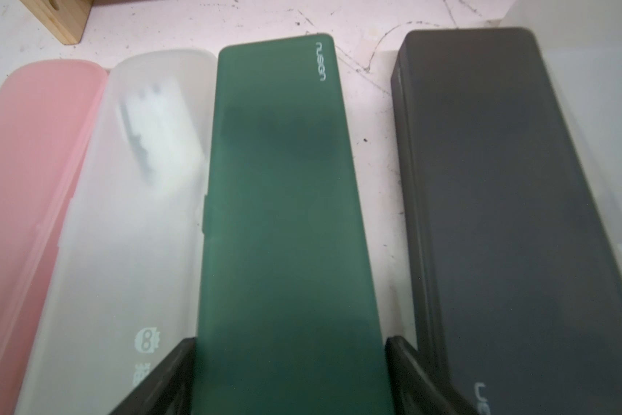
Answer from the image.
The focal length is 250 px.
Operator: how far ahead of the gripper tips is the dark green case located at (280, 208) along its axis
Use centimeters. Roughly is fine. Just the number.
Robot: 3
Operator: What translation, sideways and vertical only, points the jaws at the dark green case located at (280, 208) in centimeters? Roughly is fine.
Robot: left 1; up 4
